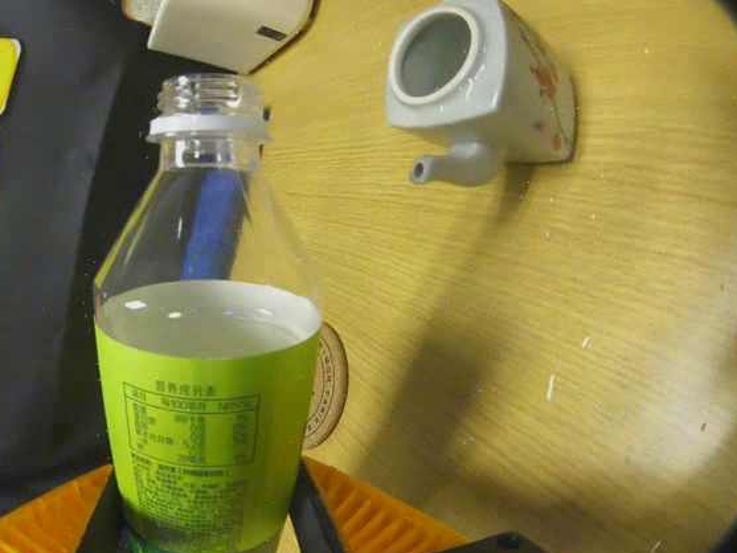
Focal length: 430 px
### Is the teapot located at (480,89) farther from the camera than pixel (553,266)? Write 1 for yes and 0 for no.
0

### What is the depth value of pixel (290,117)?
377 mm

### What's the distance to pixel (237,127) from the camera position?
95 mm

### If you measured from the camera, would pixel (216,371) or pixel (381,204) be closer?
pixel (216,371)

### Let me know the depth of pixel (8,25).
317 mm

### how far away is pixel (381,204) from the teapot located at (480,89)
138 mm

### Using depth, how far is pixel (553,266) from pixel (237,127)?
131 mm

